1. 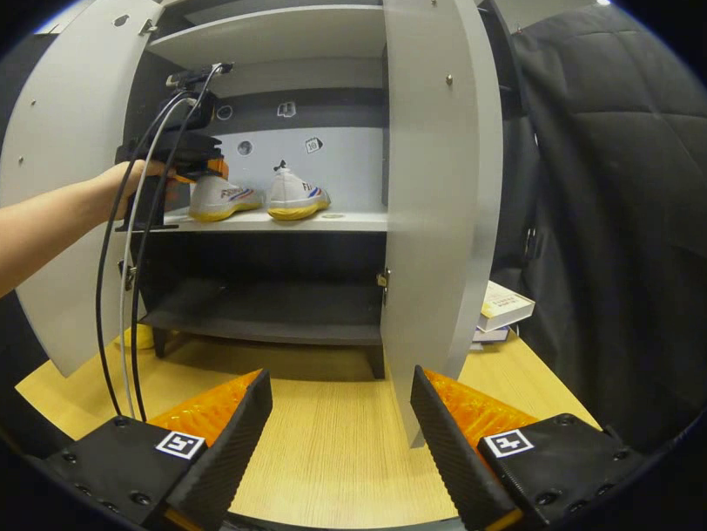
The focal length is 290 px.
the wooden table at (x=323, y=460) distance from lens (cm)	29
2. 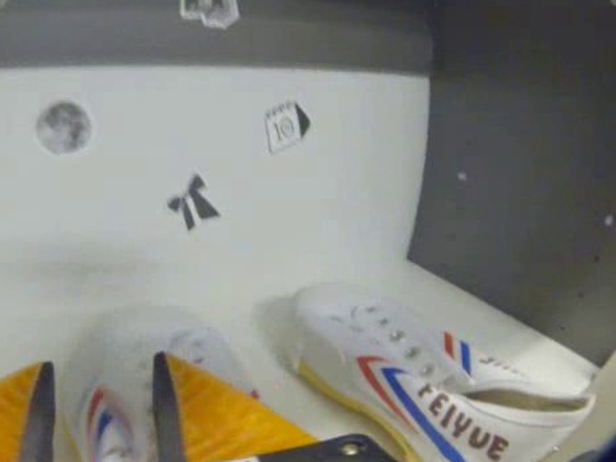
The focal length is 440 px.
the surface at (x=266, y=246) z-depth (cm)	40
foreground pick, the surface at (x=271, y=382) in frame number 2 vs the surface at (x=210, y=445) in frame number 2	surface at (x=210, y=445) in frame number 2
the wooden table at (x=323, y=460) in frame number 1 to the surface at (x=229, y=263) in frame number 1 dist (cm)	55
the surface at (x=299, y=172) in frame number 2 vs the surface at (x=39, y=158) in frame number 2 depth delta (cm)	12
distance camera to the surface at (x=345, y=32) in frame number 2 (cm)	36
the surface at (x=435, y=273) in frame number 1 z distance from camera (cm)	20
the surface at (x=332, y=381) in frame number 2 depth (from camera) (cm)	25
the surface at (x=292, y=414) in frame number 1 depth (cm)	38
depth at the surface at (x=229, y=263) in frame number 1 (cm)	66
